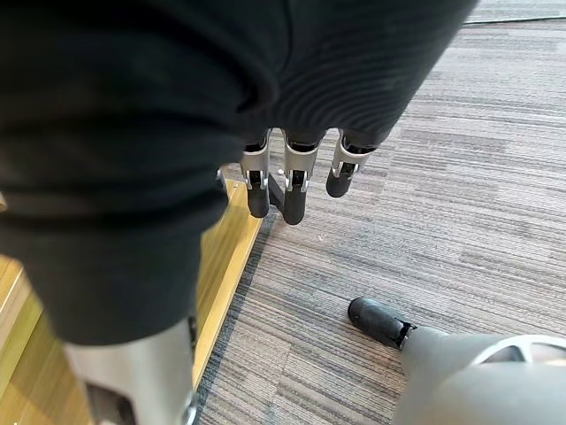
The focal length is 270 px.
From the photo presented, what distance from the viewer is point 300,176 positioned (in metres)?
0.15

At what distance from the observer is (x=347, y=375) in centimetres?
49.0

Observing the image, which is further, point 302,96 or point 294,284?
point 294,284

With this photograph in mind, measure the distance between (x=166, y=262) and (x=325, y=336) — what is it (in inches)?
20.84

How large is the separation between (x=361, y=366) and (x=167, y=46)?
56.1 centimetres

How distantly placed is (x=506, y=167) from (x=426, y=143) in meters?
0.15

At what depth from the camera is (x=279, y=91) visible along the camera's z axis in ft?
0.20

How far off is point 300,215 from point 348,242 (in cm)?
40.2

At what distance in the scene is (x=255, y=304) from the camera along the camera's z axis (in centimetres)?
58.8

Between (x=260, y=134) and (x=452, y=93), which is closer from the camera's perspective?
(x=260, y=134)

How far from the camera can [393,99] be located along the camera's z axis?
71 millimetres

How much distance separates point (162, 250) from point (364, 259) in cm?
53.6

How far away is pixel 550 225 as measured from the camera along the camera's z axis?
1.514 ft

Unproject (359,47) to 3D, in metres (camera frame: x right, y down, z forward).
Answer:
(0.016, -0.034, 0.052)

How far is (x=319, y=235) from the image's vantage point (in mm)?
591

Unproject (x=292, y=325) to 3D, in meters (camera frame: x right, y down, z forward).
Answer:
(0.034, 0.212, 0.549)

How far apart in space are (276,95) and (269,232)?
0.57 m

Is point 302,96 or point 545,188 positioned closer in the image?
point 302,96

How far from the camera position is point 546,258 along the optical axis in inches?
17.67

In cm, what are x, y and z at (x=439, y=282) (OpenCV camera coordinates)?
(30.1, 11.0, 49.0)

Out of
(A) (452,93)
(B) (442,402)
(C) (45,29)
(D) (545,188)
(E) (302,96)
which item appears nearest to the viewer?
(C) (45,29)

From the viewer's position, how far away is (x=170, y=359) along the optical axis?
0.06 meters

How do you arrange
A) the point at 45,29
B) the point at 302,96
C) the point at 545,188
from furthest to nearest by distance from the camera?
1. the point at 545,188
2. the point at 302,96
3. the point at 45,29
